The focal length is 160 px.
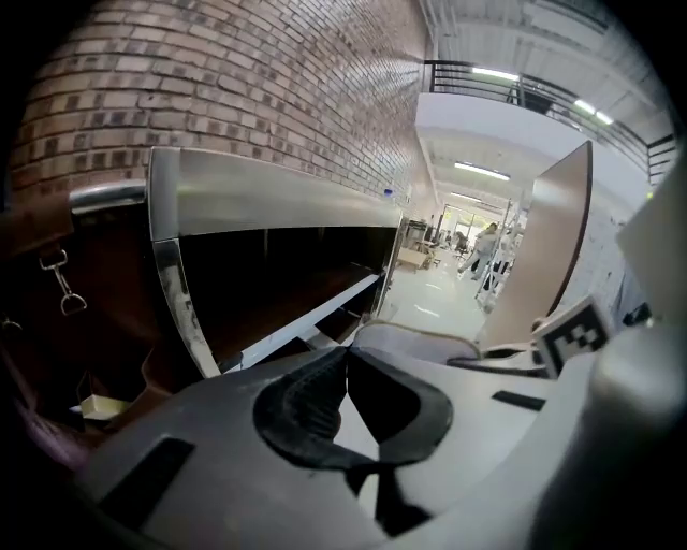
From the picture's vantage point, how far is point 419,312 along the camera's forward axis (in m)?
2.07

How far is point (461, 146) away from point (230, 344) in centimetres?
413.7

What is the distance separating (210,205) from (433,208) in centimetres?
561.5

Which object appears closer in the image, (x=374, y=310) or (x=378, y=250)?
(x=378, y=250)

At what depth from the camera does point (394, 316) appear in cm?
188.6

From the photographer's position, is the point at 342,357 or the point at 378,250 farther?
the point at 378,250

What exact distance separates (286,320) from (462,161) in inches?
182.26

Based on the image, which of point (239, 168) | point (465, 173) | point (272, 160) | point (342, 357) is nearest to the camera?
point (342, 357)

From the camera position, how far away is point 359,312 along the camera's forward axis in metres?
0.92

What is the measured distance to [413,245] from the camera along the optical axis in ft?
11.59

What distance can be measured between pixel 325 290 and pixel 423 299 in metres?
2.34

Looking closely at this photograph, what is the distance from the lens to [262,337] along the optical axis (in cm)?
29.4

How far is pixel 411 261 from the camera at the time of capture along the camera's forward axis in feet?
4.44

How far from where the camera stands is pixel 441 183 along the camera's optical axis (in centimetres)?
426.7

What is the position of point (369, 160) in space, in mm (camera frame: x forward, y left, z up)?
(1198, -205, 942)

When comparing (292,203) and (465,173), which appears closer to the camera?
(292,203)

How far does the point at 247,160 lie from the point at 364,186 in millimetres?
1318

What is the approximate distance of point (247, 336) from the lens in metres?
0.29

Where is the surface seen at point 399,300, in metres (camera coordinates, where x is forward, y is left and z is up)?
(2.252, -0.784, -0.396)

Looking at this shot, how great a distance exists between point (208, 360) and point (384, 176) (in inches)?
73.22

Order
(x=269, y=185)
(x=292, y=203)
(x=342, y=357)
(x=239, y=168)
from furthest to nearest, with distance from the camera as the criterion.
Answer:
(x=292, y=203) > (x=269, y=185) > (x=239, y=168) > (x=342, y=357)

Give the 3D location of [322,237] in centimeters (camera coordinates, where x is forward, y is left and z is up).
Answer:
(92.8, 13.2, 20.3)

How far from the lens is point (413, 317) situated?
1936mm
